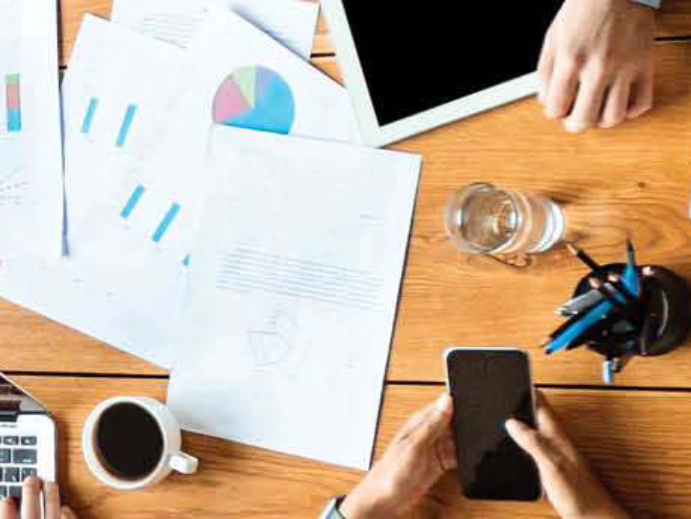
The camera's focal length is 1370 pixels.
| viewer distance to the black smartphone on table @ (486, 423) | 44.3 in |
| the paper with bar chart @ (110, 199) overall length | 11.2 in |
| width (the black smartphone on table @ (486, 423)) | 2.8 in |
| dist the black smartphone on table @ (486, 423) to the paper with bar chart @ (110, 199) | 15.6 in |
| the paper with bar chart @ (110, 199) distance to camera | 48.4 in |
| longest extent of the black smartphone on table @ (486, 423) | 4.9 in |
